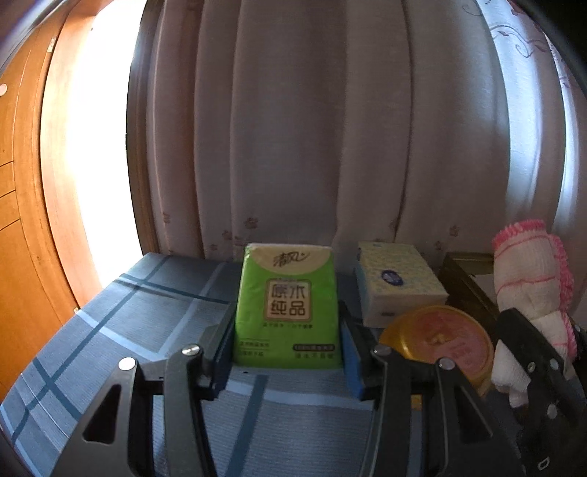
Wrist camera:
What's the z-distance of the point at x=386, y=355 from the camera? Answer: approx. 7.4 cm
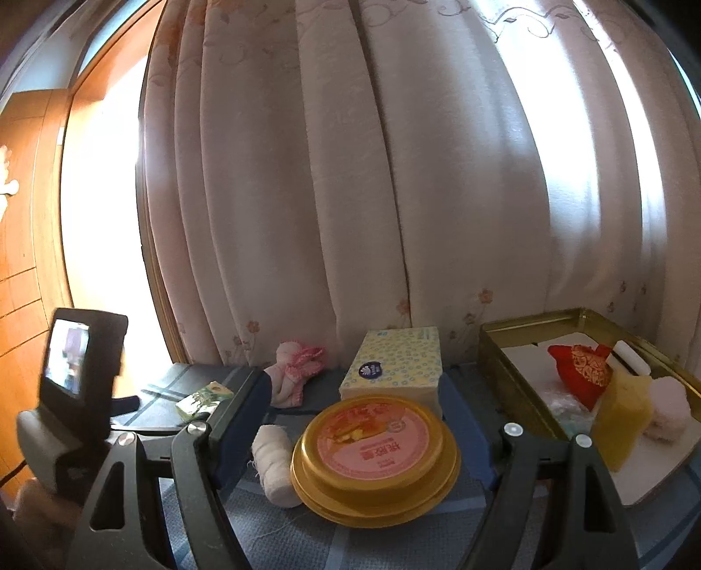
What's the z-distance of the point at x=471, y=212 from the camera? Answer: approx. 27.1 cm
